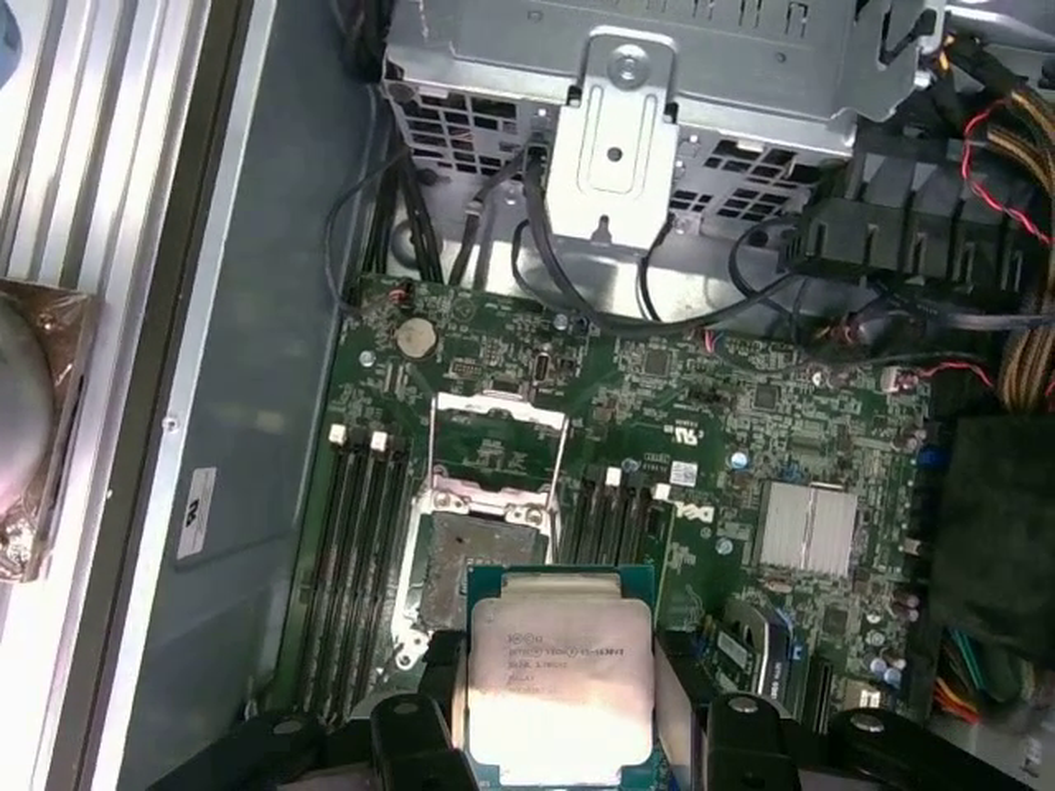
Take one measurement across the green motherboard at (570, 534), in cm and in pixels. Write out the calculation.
True span ≈ 30.2 cm
Edge pixels: (311, 490), (902, 591)
Span in the image = √((902 - 311)² + (591 - 490)²) = 600 px
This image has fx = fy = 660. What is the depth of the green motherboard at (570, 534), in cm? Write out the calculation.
Depth = focal length × true span / span in the image = 660 × 30.2 / 600 = 33.2 cm
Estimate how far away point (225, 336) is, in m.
0.203
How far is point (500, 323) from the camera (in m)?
0.336
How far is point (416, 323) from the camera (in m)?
0.330
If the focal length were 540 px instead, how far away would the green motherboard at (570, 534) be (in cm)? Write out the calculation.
Depth = focal length × true span / span in the image = 540 × 30.2 / 600 = 27.2 cm
